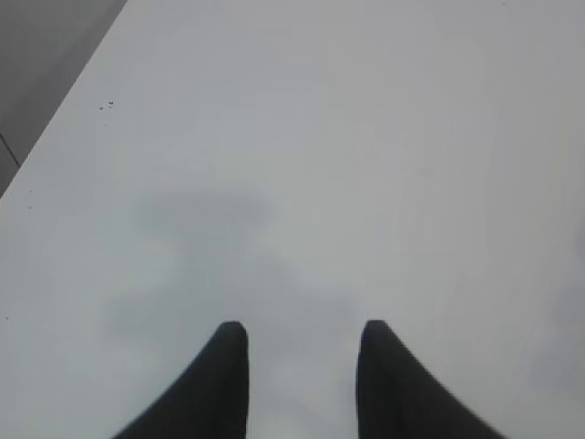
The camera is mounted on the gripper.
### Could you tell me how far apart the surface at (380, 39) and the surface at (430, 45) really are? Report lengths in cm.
approximately 4.4 centimeters

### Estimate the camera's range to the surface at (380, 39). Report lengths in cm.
approximately 50.1 centimeters

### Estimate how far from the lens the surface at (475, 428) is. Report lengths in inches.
approximately 3.1 inches

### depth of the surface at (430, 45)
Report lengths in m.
approximately 0.497 meters

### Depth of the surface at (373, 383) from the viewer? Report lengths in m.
approximately 0.099 meters

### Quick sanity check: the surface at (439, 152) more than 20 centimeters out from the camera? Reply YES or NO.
YES

